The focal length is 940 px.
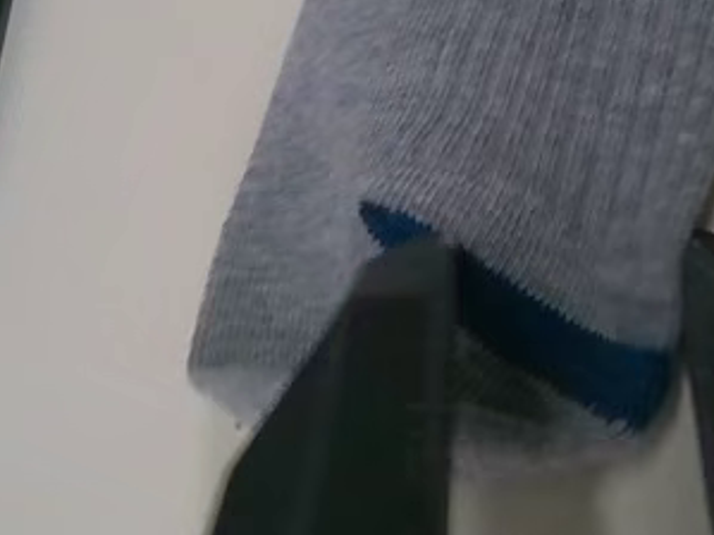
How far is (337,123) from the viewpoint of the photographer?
0.392 ft

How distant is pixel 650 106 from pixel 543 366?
1.16 inches

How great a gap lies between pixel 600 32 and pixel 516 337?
0.113 ft

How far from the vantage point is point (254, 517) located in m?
0.07

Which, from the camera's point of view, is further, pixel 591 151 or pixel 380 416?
pixel 591 151

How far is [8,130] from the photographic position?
213 millimetres

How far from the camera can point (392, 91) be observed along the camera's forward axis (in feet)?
0.36

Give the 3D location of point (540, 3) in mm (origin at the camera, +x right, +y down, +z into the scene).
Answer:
(21, -30, 102)

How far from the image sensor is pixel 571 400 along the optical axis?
0.10 m

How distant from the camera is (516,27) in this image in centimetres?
10.2

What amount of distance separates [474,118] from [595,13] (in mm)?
18

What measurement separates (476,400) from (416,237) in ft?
0.06

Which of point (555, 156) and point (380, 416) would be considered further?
point (555, 156)

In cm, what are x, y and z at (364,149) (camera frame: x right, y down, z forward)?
(0.1, -1.4, 10.9)

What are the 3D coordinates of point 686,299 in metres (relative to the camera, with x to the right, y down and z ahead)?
(0.032, 0.003, 0.088)

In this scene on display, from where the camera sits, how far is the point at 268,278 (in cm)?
12.5

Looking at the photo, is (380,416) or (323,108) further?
(323,108)

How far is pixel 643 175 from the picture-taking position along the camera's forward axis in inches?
3.72

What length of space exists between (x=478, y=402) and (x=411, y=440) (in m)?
0.03

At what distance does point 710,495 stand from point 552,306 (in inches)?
0.93

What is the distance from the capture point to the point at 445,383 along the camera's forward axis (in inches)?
2.88
